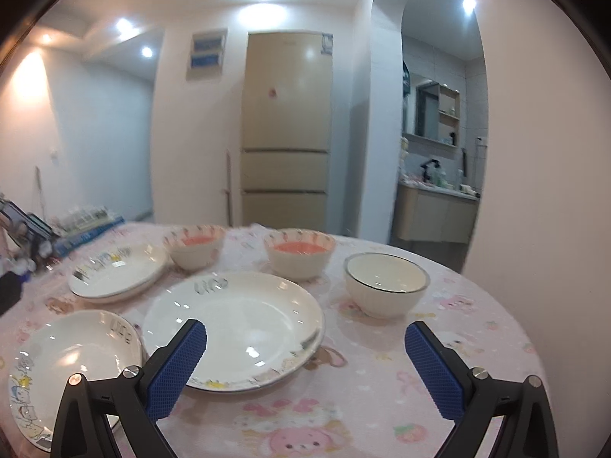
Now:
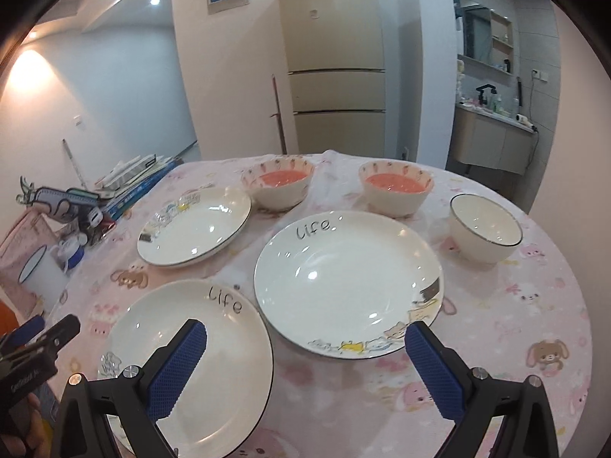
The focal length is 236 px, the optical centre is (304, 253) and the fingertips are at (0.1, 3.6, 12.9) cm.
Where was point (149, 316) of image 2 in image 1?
[62, 333]
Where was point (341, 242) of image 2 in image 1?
[233, 297]
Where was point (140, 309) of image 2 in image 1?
[55, 326]
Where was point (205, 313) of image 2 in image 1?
[103, 339]
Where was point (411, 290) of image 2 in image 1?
[290, 341]
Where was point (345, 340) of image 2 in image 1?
[212, 379]
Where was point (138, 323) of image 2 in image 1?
[52, 336]
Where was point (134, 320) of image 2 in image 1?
[48, 333]
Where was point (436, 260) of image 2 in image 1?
[320, 314]
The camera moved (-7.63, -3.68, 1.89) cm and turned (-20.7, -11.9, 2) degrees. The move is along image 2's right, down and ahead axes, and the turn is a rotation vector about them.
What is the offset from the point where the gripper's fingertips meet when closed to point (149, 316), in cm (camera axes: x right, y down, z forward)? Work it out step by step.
Match in image 1: (62, 333)
Lens distortion: too large to triangulate
Depth by eye ≈ 22.4 cm
Right of the camera ≈ -17.9 cm
Down from the camera ≈ 7.3 cm
From the fingertips = (right, down, depth) − fingertips = (-17.9, 7.3, 22.4) − (0.1, 3.6, 12.9) = (-18.0, 3.7, 9.5) cm
Would the fingertips close on that exact spot? no
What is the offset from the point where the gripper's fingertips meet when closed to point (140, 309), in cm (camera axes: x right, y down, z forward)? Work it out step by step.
Match in image 1: (55, 326)
Lens distortion: too large to triangulate
Depth by eye ≈ 22.1 cm
Right of the camera ≈ -19.1 cm
Down from the camera ≈ 6.5 cm
From the fingertips = (right, down, depth) − fingertips = (-19.1, 6.5, 22.1) − (0.1, 3.6, 12.9) = (-19.2, 2.9, 9.2) cm
Would the fingertips close on that exact spot? no
